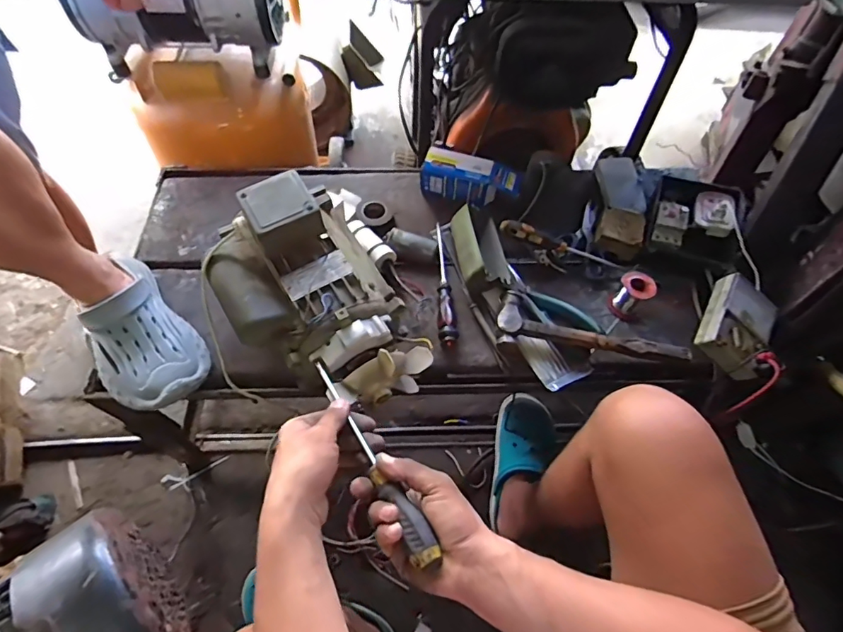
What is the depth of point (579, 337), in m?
0.70
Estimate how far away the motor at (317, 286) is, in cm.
59.7
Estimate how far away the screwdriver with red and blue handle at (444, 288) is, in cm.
76.2
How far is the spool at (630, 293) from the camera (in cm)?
74.9
